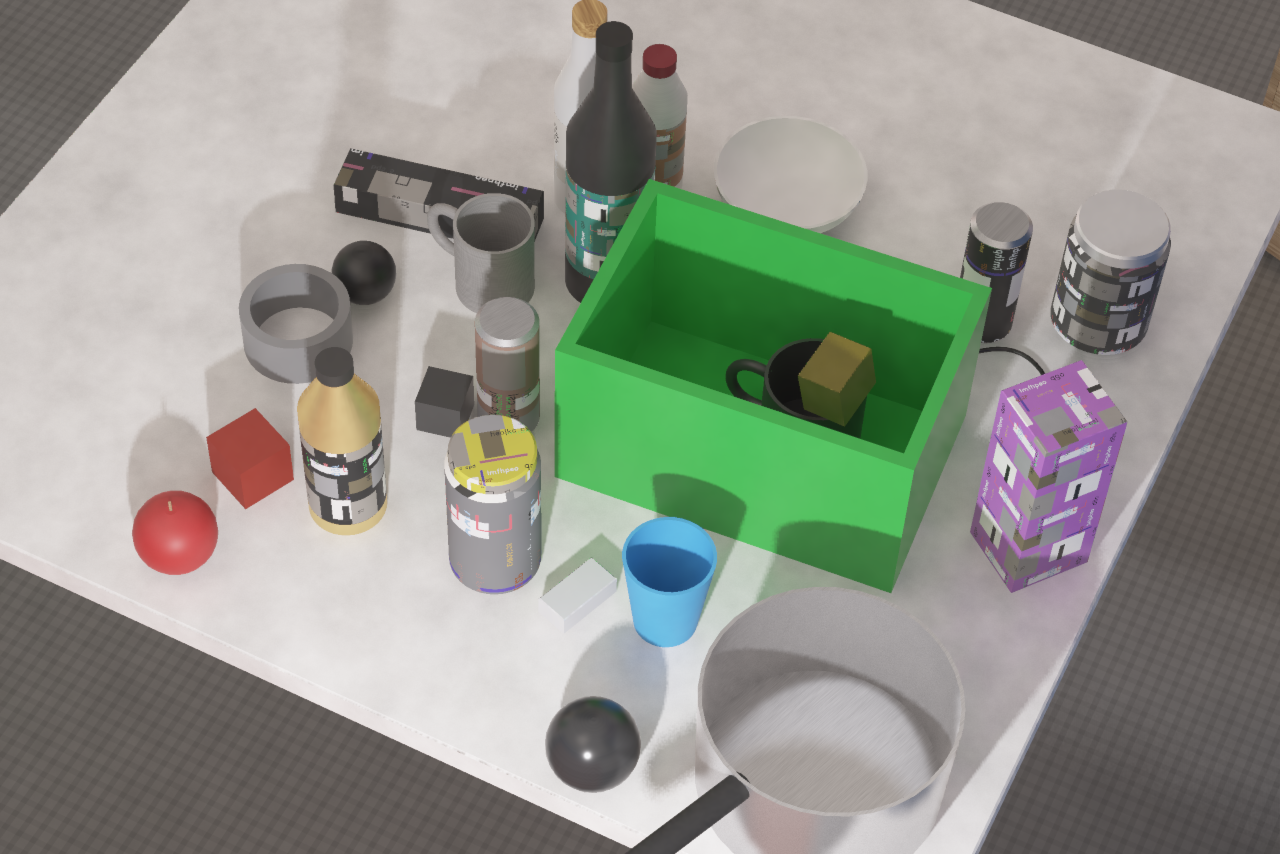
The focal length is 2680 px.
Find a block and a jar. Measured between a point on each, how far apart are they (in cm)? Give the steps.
Block: at (837, 378), depth ≈ 215.6 cm
Jar: at (493, 504), depth ≈ 207.3 cm
Offset in the image plane ≈ 29.0 cm
Depth offset = 215.6 − 207.3 = 8.3 cm
Straight-line distance = √(offset in the image plane² + depth offset²) = √(29.0² + 8.3²) = 30.2 cm
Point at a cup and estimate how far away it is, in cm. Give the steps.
Position in the image: (668, 578)
Edge pixels: (669, 517), (669, 646)
Size in pixels = 646 − 517 = 129 px
True size ≈ 10.5 cm
Depth = focal length × true size ÷ size in pixels = 2680 × 10.5 ÷ 129 = 218.1 cm
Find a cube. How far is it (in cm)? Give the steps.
Position in the image: (444, 401)
Edge pixels: (437, 434), (451, 371)
Size in pixels = √((451 − 437)² + (434 − 371)²) = 65 px
True size ≈ 5.5 cm
Depth = focal length × true size ÷ size in pixels = 2680 × 5.5 ÷ 65 = 226.8 cm
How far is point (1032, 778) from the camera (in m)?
3.06
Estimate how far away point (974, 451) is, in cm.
228.3
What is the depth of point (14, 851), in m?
2.97
